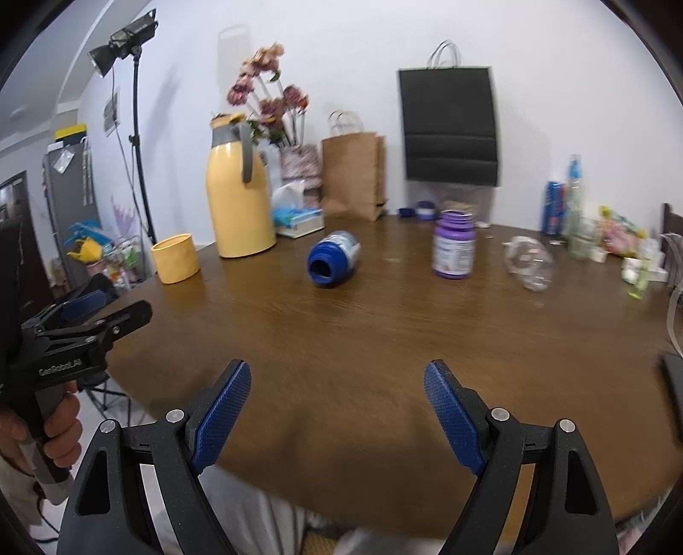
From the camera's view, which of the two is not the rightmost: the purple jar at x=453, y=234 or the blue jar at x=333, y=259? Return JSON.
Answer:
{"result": "the blue jar"}
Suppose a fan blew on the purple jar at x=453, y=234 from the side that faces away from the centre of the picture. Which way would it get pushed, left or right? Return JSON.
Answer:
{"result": "left"}
